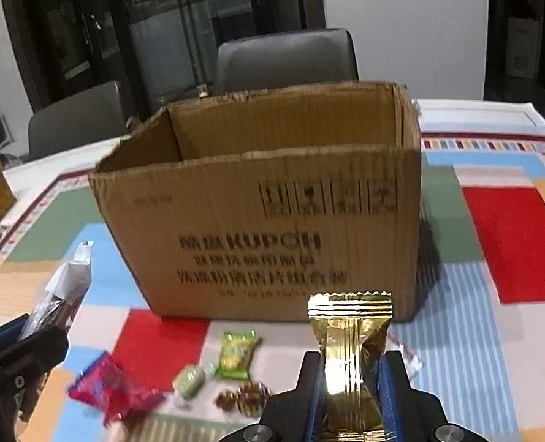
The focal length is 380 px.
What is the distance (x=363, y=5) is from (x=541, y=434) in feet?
4.433

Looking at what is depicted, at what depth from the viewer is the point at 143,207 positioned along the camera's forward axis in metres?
0.256

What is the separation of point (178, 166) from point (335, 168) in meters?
0.096

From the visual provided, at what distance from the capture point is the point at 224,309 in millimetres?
307

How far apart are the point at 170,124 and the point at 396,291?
274mm

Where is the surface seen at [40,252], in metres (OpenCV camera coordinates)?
(-0.364, 0.037, 0.505)

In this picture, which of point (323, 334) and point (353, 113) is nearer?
point (323, 334)

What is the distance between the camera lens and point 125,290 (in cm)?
38.7

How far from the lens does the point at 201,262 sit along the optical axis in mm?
277

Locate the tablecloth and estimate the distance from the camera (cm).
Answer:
(529, 219), 33.9 cm

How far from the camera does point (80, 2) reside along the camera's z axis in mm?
1460

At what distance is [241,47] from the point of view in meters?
0.936

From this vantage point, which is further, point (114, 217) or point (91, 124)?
point (91, 124)

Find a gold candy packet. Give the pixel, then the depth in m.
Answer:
(350, 365), 0.109 m

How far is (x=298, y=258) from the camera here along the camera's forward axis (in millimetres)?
254

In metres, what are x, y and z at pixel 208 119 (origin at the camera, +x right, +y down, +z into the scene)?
(-0.066, -0.101, 0.365)

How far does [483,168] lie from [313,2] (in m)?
1.066

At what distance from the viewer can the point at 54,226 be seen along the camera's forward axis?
1.830ft

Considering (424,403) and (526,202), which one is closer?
(424,403)
